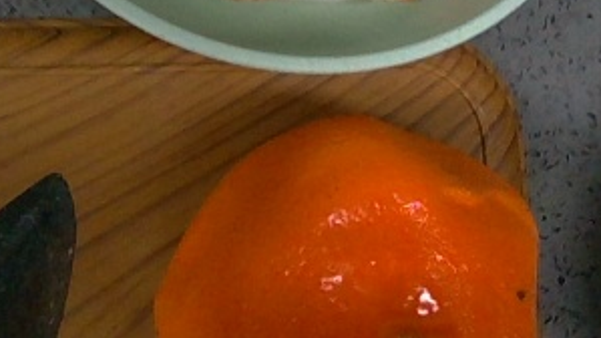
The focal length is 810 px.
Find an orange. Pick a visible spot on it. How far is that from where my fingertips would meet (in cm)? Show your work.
Where the fingertips would meet: pixel (409, 208), depth ≈ 10.2 cm
Orange: pixel (362, 324), depth ≈ 12.5 cm
Forward = object depth − fingertip depth = 12.5 − 10.2 = 2.3 cm
Right of the fingertips ≈ -0.5 cm
Down from the fingertips ≈ 2.3 cm
Total distance = √(forward² + right² + down²) = √(2.3² + (-0.5)² + 2.3²) = 3.3 cm
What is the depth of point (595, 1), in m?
0.23
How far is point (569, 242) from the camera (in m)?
0.21
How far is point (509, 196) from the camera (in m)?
0.14
